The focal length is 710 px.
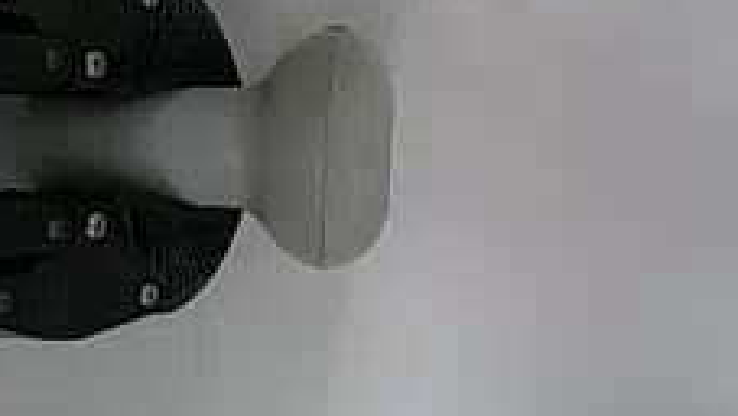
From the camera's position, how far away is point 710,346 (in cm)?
41.6

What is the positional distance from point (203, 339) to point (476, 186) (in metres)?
0.128

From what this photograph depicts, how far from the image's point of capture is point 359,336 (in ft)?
0.961

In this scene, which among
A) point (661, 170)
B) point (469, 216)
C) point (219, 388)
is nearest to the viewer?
point (219, 388)

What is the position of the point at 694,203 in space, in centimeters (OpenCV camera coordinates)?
(18.8, -0.2, 39.1)

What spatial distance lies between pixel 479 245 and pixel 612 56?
4.81 inches

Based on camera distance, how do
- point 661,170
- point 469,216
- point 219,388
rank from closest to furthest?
1. point 219,388
2. point 469,216
3. point 661,170

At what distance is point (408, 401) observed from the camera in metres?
0.309

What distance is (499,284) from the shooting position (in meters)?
0.325

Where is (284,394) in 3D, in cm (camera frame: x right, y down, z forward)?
(-3.1, 7.0, 28.1)

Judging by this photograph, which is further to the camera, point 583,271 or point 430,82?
point 583,271

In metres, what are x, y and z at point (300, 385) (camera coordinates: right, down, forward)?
(-0.025, 0.067, 0.283)

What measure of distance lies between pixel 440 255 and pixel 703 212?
18.9cm

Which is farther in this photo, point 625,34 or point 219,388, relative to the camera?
point 625,34

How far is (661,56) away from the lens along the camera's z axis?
0.361m

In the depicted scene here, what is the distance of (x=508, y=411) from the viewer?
339mm

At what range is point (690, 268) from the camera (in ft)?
1.301

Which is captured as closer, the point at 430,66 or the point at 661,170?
the point at 430,66

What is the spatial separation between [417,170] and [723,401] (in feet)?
0.916

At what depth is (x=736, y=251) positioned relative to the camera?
0.418 meters

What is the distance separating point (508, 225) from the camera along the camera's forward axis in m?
0.323

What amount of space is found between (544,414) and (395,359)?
3.89 inches
